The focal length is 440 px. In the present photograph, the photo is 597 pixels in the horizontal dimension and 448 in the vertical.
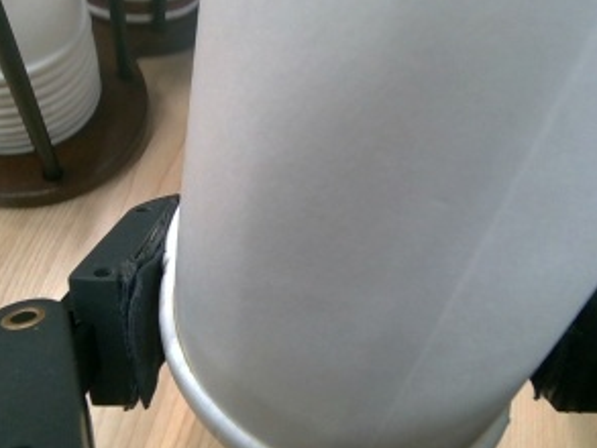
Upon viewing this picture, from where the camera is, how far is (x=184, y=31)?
241 mm

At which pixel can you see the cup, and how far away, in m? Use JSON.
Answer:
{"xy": [408, 159], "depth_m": 0.045}

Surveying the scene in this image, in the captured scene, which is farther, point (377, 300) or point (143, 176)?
point (143, 176)

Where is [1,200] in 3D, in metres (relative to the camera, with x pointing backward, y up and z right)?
(-0.178, 0.010, -0.125)

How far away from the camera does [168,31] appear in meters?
0.23

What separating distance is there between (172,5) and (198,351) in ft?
0.70

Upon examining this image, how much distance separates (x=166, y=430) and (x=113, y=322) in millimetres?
115

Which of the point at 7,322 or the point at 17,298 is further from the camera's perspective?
the point at 17,298

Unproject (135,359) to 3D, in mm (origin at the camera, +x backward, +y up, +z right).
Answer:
(-74, -23, -28)

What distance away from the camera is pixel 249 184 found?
52 mm

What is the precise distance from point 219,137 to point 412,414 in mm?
45

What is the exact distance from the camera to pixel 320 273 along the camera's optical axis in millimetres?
53

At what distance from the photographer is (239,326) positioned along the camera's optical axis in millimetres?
62

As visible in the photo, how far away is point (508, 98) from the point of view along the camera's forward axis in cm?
4.1

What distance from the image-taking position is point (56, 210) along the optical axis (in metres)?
0.19

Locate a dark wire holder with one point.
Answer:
(3, 170)

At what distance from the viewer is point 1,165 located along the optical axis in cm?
17.9

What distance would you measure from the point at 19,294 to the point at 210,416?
139mm

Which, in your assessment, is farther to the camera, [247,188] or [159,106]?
[159,106]
